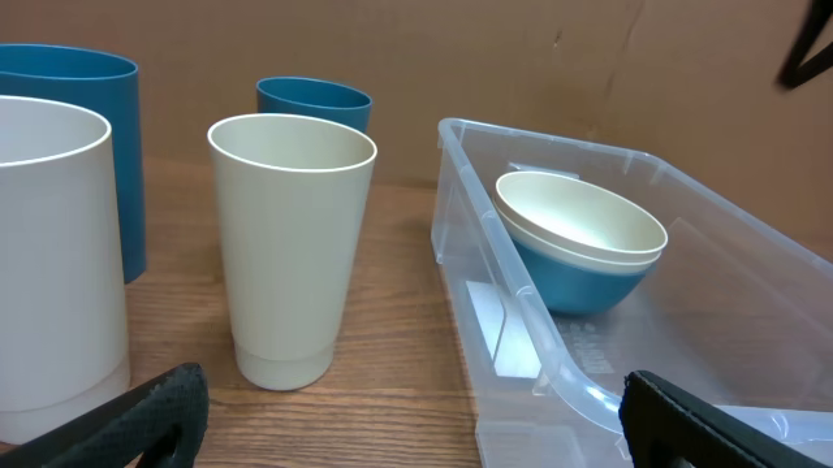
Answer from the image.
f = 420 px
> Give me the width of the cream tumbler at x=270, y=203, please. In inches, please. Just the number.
2.9
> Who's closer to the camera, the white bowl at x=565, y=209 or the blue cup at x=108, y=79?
blue cup
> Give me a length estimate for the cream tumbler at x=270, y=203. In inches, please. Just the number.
6.9
